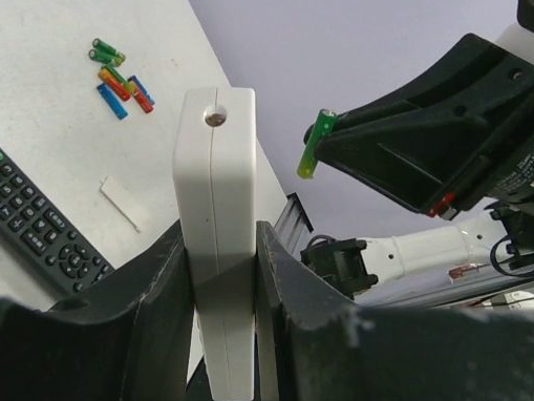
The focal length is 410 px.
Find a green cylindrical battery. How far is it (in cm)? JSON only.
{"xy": [323, 125], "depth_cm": 23.4}
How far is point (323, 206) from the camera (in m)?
0.866
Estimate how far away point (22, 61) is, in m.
0.364
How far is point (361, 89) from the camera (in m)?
0.764
